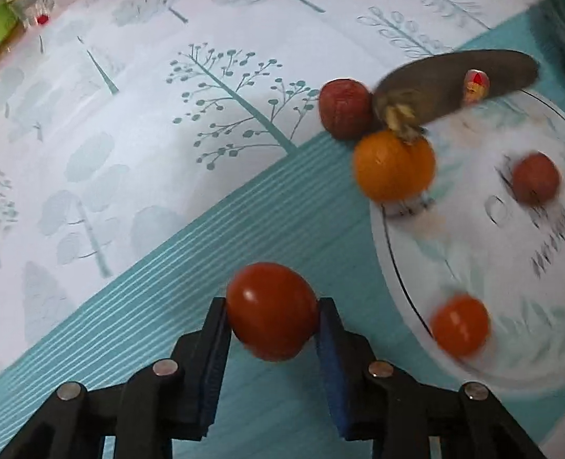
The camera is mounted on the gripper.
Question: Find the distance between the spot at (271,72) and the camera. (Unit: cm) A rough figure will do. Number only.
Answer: 19

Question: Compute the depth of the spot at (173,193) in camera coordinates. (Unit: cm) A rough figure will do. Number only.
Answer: 17

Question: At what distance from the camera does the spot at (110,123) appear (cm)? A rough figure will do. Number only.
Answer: 20

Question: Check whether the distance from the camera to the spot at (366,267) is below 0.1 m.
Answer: no

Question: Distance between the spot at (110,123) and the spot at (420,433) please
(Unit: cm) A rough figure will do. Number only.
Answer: 24

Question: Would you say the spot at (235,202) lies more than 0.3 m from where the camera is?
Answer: no

